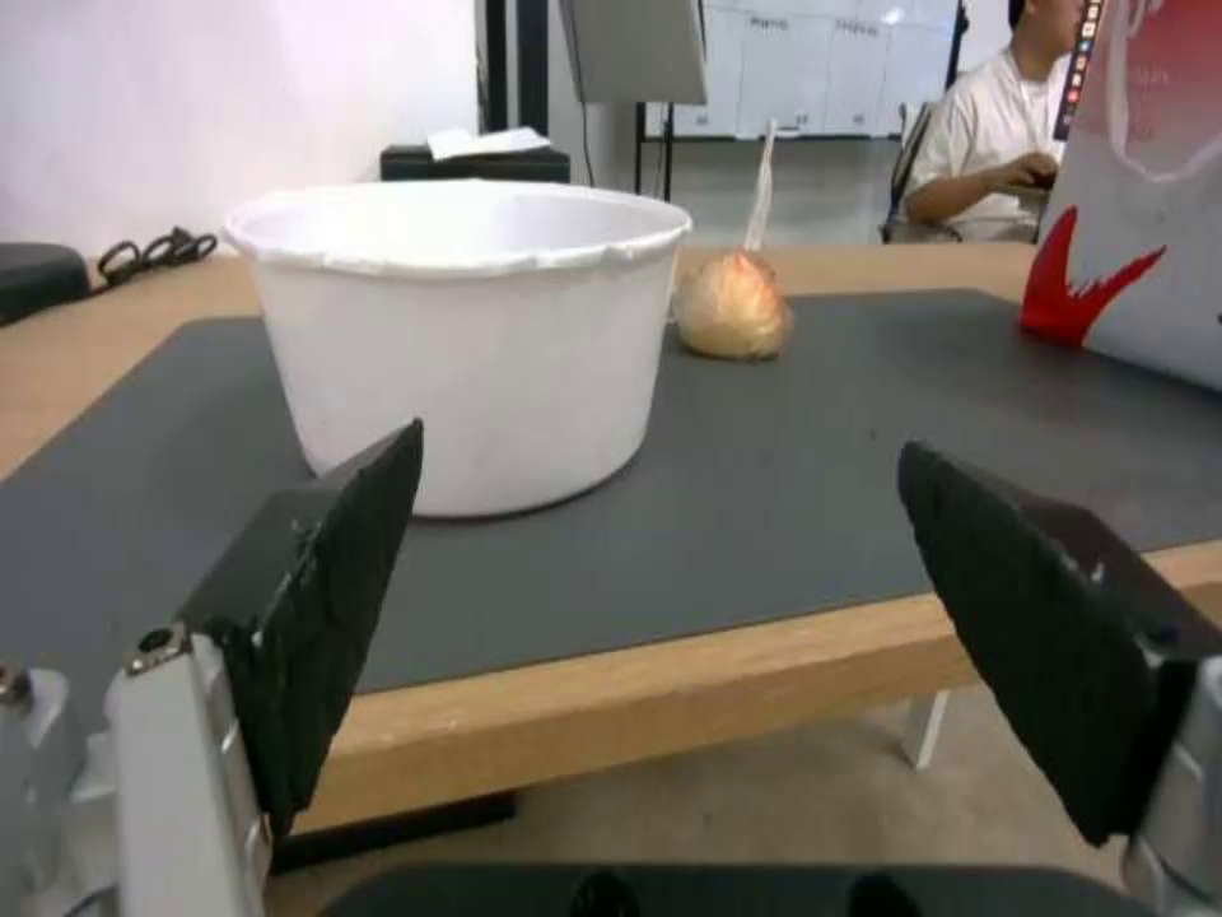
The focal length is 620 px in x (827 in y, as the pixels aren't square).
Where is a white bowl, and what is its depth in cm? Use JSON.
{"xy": [490, 310], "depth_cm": 24.7}
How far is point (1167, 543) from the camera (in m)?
0.314
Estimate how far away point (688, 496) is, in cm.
32.3
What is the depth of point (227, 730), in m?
0.077
